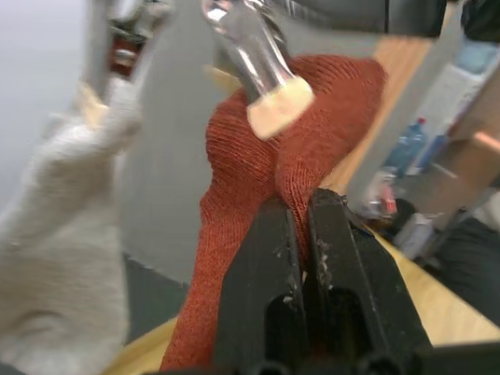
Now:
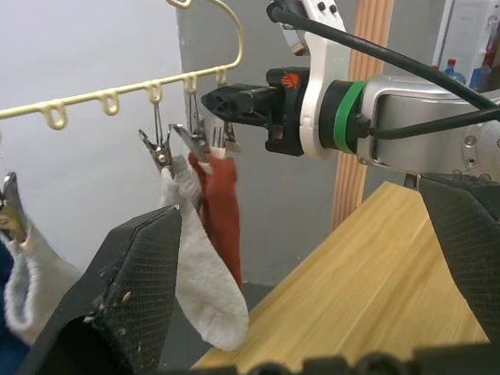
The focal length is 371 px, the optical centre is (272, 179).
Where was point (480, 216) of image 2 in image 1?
on the gripper
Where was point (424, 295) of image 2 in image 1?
hidden
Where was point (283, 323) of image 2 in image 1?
hidden
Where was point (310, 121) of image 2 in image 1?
moved
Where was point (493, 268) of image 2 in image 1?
on the gripper
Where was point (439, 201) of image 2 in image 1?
on the gripper
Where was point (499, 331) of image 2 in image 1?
on the gripper
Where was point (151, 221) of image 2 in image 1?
on the gripper
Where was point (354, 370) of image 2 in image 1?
on the gripper
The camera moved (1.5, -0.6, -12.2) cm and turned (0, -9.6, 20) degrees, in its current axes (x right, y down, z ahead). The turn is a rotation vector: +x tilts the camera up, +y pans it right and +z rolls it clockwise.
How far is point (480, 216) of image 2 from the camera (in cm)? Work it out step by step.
In image 1: it moves with the camera, so can't triangulate
Estimated depth ≈ 7.5 cm
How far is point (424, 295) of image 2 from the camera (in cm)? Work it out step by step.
In image 1: hidden, so can't triangulate
Estimated depth ≈ 44.5 cm
